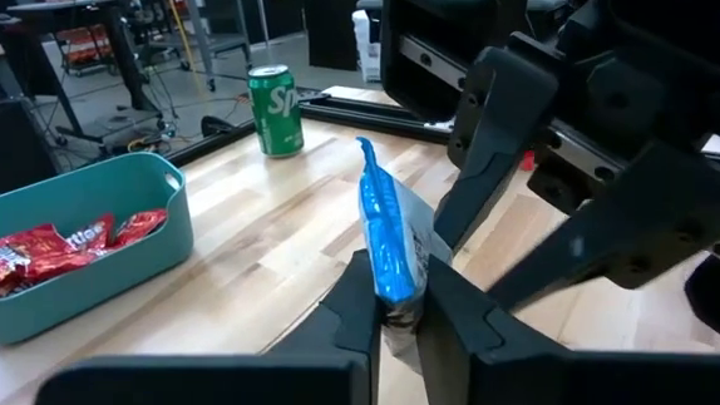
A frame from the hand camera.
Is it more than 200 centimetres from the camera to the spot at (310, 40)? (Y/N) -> Y
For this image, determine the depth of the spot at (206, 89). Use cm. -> roughly 399.8 centimetres
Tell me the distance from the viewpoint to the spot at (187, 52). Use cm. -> roughly 395.1 centimetres
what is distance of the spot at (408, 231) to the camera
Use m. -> roughly 0.088 metres
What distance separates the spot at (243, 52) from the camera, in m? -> roughly 4.363 metres
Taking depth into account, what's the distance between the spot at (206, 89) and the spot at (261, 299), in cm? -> roughly 410.0 centimetres
